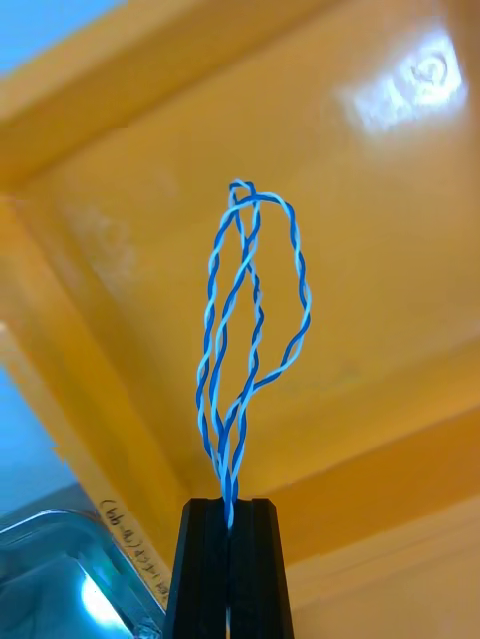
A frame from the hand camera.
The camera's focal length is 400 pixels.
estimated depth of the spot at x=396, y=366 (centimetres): 26.6
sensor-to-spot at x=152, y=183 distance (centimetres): 24.1
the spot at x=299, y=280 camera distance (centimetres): 25.4
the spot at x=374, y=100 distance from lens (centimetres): 22.7
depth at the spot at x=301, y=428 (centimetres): 27.9
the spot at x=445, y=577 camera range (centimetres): 30.6
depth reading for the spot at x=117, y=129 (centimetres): 23.5
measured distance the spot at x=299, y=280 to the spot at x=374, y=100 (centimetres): 11.3
